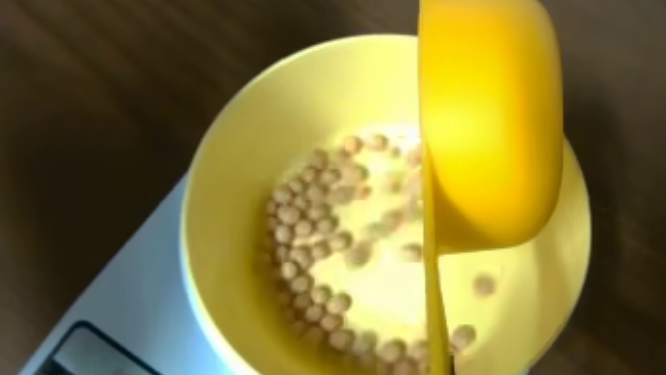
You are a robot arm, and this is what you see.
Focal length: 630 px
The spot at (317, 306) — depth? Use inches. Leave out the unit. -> 8.4
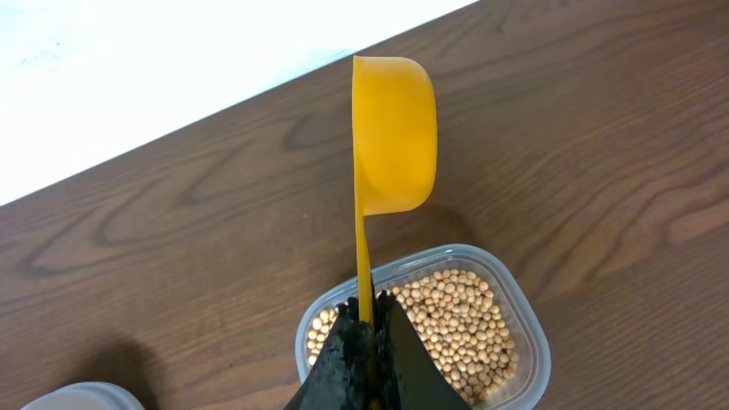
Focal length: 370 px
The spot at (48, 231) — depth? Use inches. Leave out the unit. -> 17.1
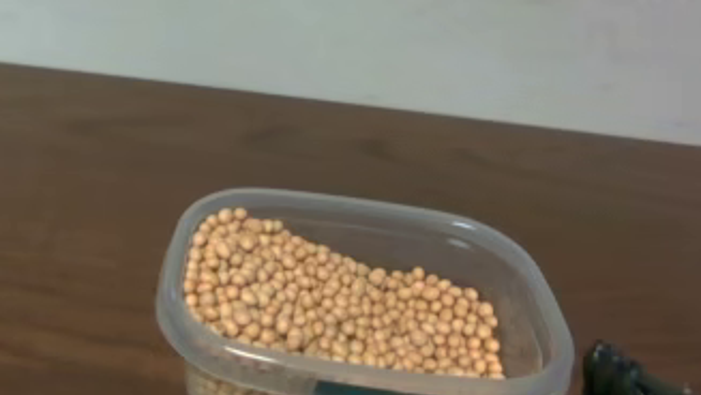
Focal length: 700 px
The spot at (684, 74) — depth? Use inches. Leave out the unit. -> 26.0
